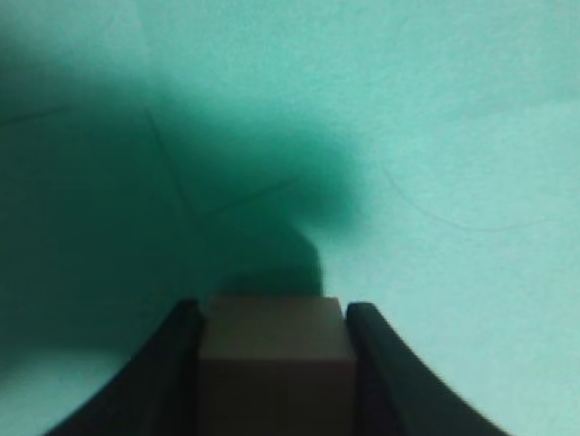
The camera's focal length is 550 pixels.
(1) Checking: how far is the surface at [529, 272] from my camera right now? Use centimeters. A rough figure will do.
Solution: 15 centimeters
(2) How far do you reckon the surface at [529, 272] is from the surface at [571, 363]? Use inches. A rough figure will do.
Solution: 1 inch
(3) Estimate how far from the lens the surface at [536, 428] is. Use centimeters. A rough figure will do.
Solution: 16 centimeters
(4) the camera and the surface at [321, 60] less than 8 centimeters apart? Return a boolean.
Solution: False
